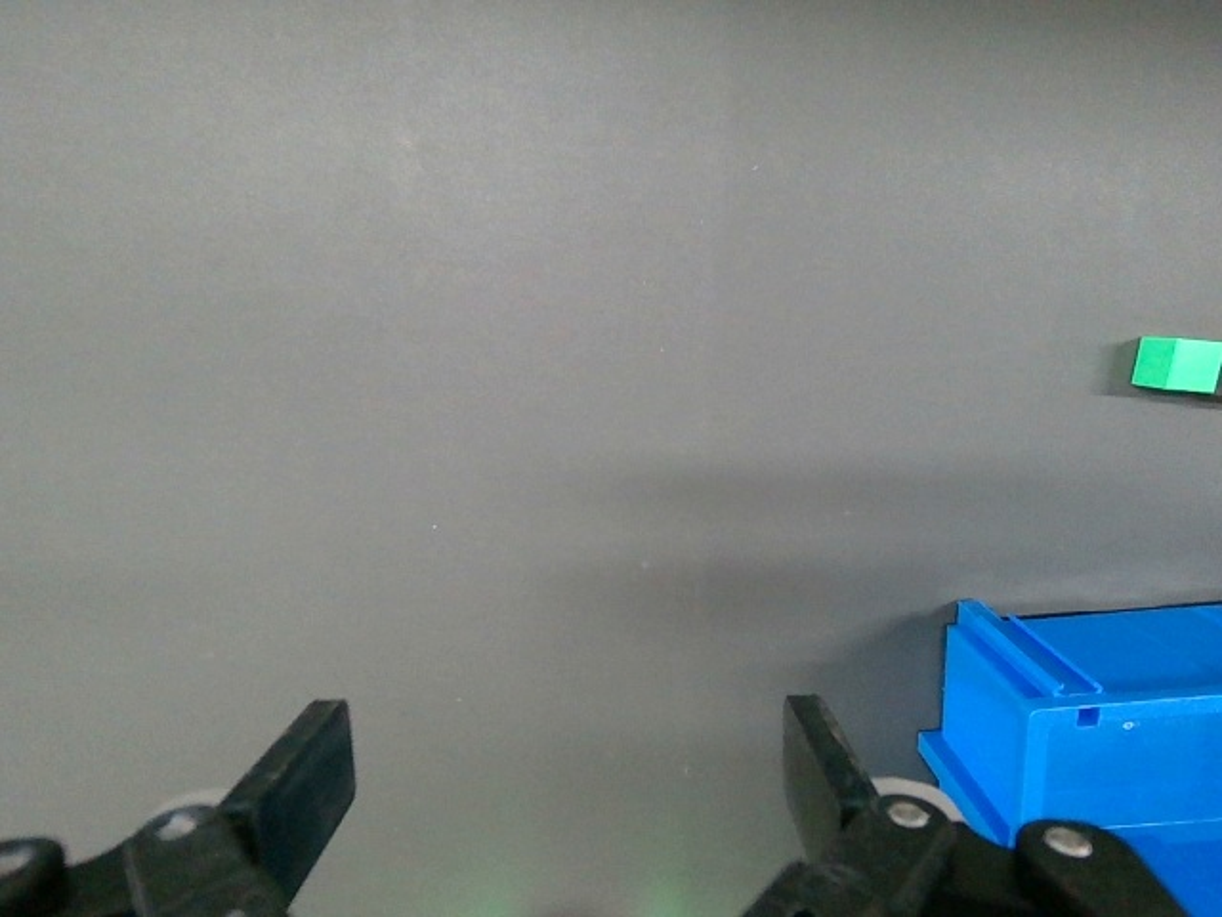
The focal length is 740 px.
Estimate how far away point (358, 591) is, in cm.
56.2
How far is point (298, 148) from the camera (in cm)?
48.4
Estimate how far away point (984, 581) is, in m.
0.575
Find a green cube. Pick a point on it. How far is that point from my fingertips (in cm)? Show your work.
Where the fingertips would meet: at (570, 746), depth ~ 16.4 cm
Green cube: at (1177, 365), depth ~ 50.5 cm
Ahead = object depth - fingertip depth = 50.5 - 16.4 = 34.1 cm
Right of the fingertips ~ 39.6 cm
Down from the fingertips ~ -13.2 cm
Straight-line distance = sqrt(ahead**2 + right**2 + down**2) = sqrt(34.1**2 + 39.6**2 + (-13.2)**2) = 53.9 cm
